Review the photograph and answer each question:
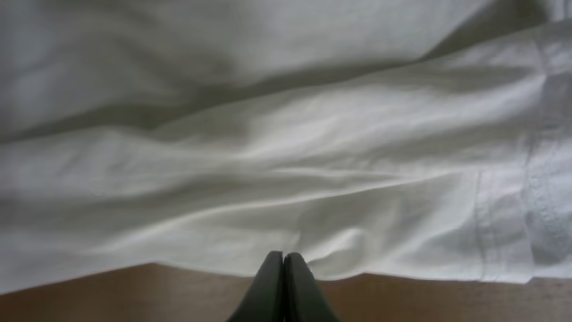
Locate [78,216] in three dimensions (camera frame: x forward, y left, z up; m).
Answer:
(0.211, 0.150, -0.042)

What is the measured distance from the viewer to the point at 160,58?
16.5cm

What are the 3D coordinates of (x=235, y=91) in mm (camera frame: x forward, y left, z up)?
(160, 26, 38)

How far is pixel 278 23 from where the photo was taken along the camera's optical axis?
0.466ft

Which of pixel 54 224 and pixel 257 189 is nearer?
pixel 257 189

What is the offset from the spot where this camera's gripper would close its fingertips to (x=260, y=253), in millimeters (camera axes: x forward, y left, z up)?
(96, 15, -27)

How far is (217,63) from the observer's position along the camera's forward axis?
15.7 cm

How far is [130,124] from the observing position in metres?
0.181

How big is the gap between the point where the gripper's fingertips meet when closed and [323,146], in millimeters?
78

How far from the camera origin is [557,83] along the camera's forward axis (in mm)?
122

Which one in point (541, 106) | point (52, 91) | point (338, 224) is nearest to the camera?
point (541, 106)

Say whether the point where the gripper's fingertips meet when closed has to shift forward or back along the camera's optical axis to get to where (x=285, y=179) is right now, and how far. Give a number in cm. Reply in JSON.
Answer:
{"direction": "forward", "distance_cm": 7.4}

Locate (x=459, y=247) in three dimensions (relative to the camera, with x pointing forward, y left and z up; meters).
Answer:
(0.155, -0.095, -0.047)

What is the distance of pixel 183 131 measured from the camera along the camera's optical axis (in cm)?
17.1

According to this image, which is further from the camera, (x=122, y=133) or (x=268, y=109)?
(x=122, y=133)

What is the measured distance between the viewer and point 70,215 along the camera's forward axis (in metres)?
0.212

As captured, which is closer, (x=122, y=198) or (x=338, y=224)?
(x=338, y=224)

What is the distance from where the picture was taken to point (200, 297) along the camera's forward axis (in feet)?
0.738

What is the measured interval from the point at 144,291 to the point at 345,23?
25.0 centimetres

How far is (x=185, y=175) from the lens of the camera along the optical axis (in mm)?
183

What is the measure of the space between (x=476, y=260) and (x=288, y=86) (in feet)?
0.448

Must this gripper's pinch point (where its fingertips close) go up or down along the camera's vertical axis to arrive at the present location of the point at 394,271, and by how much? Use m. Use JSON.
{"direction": "down", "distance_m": 0.030}

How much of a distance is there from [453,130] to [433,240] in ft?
0.201

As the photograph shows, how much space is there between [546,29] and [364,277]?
0.152 meters

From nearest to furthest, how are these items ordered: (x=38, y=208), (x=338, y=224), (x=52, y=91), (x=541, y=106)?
(x=541, y=106) → (x=338, y=224) → (x=52, y=91) → (x=38, y=208)

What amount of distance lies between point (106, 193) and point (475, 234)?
0.230 meters

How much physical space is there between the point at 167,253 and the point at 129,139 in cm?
8.5
